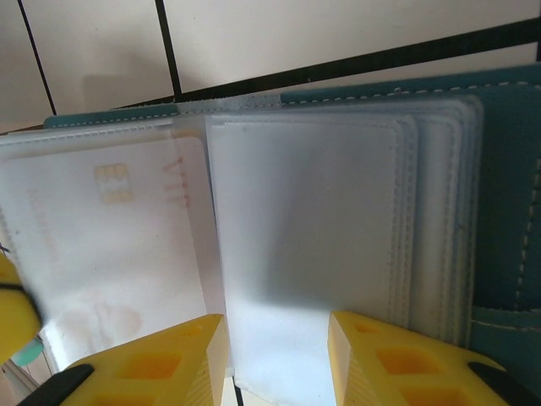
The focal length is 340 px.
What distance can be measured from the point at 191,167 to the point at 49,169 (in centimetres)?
3.8

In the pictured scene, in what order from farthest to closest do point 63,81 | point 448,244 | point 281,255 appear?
point 63,81 → point 281,255 → point 448,244

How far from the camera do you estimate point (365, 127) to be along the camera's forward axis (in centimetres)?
6.8

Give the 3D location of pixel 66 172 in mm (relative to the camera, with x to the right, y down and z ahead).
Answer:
(-56, -9, 91)

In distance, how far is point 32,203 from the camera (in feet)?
0.299

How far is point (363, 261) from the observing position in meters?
0.077

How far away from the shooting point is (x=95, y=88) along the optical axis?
0.142 meters

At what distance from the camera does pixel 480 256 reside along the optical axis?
0.068 m

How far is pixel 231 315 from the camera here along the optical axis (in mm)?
104

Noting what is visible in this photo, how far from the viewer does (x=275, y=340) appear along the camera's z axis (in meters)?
0.099

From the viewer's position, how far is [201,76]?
0.105 m

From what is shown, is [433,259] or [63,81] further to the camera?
[63,81]

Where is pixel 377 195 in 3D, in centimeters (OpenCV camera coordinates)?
(2.3, -0.2, 7.0)

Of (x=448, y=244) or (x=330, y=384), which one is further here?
(x=330, y=384)

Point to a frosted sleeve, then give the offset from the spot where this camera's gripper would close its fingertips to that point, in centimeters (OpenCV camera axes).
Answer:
(304, 245), offset (0.7, -2.5, -0.9)

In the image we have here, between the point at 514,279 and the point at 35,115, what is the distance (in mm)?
225

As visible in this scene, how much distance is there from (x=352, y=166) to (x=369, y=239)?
17 millimetres
